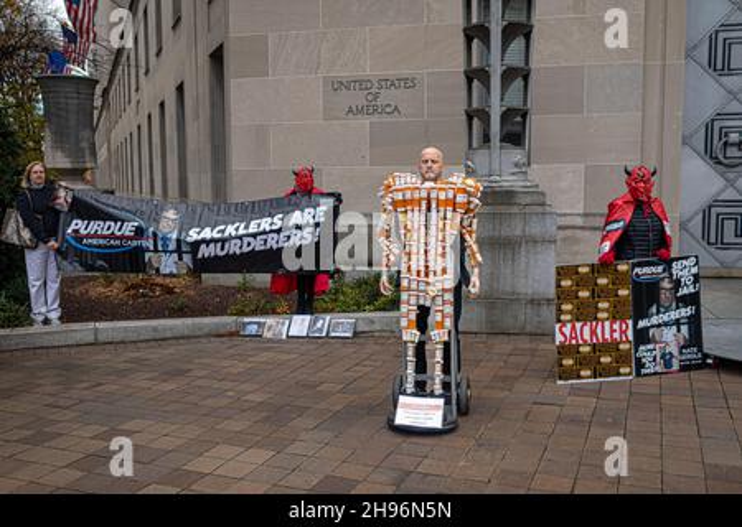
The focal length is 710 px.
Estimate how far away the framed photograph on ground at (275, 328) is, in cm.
800.8
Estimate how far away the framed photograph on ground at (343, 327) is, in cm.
792.6
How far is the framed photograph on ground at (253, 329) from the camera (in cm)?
807.0
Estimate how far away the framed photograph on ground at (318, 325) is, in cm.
796.1
